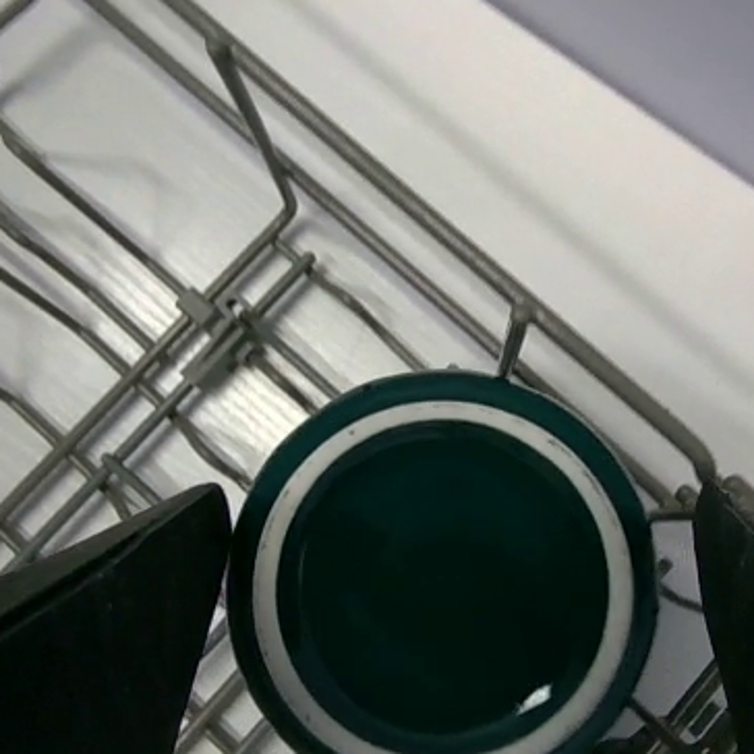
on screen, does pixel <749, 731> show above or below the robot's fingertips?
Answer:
Below.
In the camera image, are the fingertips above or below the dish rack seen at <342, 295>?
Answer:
Below.
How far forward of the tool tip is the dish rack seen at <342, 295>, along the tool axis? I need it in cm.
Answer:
10.3 centimeters.
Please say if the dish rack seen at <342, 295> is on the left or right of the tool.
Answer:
Left.
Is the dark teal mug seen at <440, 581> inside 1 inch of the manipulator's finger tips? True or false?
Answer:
True.
